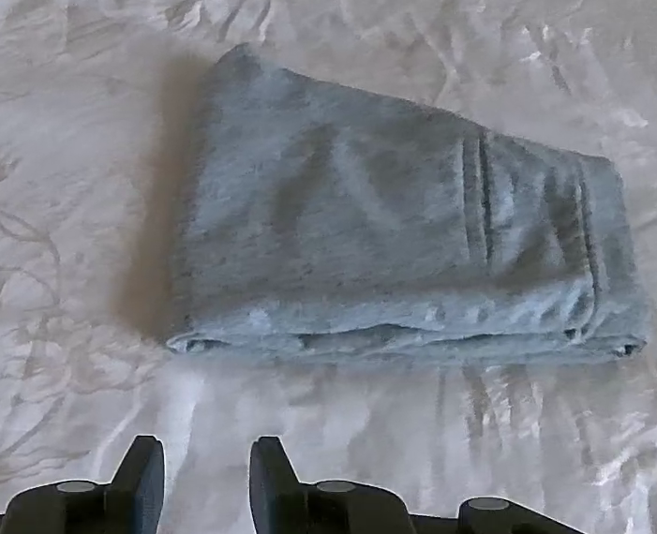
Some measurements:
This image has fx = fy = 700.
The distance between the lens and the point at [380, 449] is 35.6 cm.
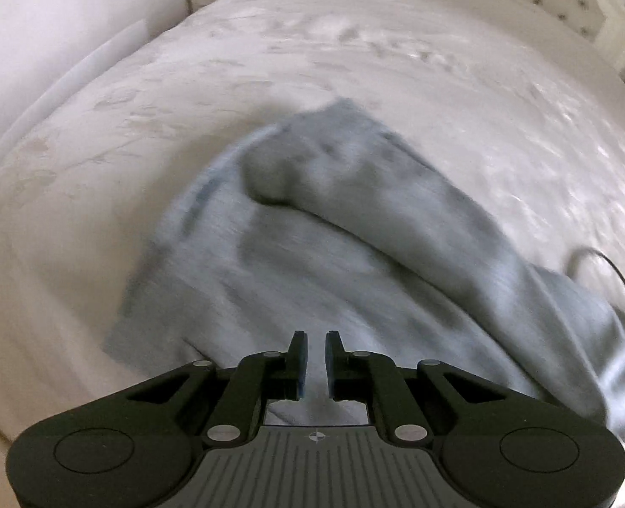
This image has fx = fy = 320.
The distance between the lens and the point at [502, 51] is 57.7 cm.
